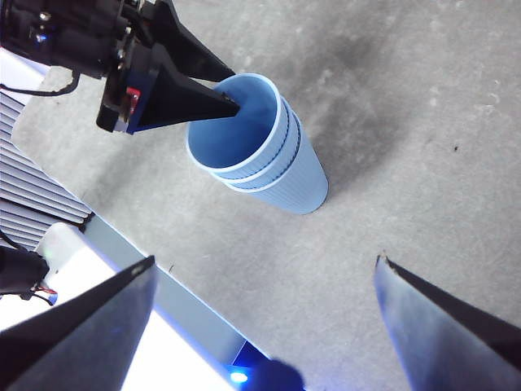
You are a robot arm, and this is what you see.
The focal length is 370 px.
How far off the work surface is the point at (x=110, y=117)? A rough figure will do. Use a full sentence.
Relative to the work surface, the height of the point at (x=110, y=117) is 20cm.
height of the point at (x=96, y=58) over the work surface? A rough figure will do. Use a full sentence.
The point at (x=96, y=58) is 22cm above the work surface.
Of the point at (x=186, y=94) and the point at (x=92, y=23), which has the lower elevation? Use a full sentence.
The one that's lower is the point at (x=186, y=94).
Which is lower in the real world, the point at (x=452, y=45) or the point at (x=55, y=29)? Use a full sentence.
The one that's lower is the point at (x=452, y=45).
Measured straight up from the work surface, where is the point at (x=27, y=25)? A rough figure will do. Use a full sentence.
Measured up from the work surface, the point at (x=27, y=25) is at 26cm.
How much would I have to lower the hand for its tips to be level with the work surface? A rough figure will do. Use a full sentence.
The fingertips are 22cm off the work surface.
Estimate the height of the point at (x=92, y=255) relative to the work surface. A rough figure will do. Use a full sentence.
Measured up from the work surface, the point at (x=92, y=255) is at 0cm.
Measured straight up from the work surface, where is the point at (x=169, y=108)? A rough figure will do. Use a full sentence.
Measured up from the work surface, the point at (x=169, y=108) is at 18cm.
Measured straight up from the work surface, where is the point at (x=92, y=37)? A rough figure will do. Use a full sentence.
The point at (x=92, y=37) is 23cm above the work surface.
